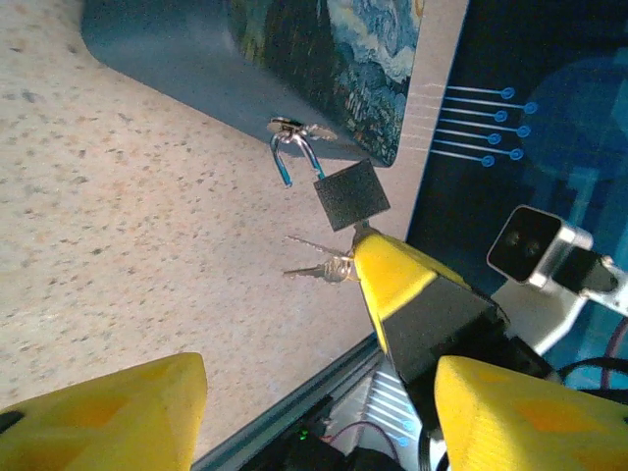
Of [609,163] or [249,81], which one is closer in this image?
[249,81]

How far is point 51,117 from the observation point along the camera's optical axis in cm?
15.4

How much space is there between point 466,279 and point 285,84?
600 mm

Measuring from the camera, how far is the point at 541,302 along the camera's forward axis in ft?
0.707

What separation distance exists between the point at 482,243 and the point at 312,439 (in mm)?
413

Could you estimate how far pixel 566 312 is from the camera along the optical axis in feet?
0.665

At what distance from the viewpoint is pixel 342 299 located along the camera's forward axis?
491mm

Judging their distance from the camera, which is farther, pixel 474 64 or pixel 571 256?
pixel 474 64

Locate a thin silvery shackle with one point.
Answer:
(308, 155)

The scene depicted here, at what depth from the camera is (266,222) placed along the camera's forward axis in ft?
0.992

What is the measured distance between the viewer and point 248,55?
11.9cm

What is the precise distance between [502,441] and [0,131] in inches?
7.22

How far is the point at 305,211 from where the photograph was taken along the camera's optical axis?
13.74 inches

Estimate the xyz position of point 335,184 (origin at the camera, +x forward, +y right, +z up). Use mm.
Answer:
(191, 11, 25)

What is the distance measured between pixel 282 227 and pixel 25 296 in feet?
0.622

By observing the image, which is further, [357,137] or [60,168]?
[357,137]

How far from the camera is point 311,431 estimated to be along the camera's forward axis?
0.480m

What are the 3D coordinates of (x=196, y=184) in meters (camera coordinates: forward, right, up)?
(0.230, -0.071, 0.030)
